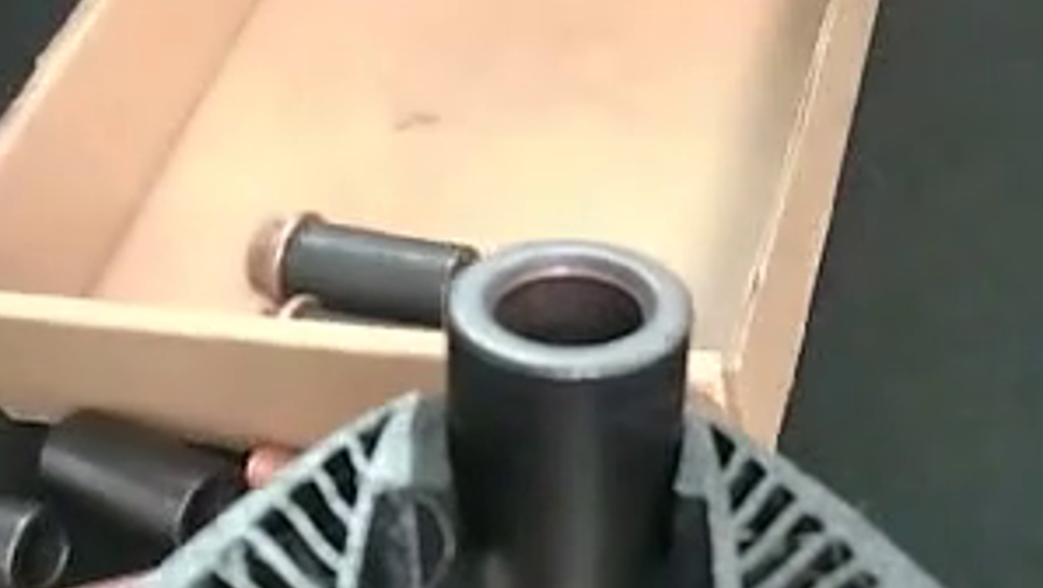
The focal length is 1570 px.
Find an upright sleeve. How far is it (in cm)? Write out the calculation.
Pixel: (568, 530)
Opposite edges: (456, 483), (673, 483)
Apparent size = 673 - 456 = 217 px
Real size ≈ 1.8 cm
Depth = focal length × real size / apparent size = 1570 × 1.8 / 217 = 13.0 cm
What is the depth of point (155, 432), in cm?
29.6
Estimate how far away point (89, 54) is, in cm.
33.3
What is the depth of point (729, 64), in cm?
34.9
